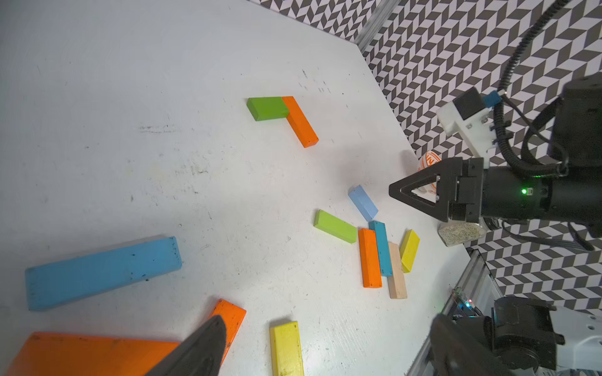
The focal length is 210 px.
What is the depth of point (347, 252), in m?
0.338
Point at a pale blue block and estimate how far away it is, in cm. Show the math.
Position in the image: (363, 202)
Endpoints: (353, 187), (373, 218)
Span in the image = √((373 − 353)² + (218 − 187)²) = 37 px
Real span ≈ 6.5 cm
Distance from the camera = focal length × real span ÷ span in the image = 210 × 6.5 ÷ 37 = 36.9 cm
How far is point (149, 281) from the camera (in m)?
0.190
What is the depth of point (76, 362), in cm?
14.7
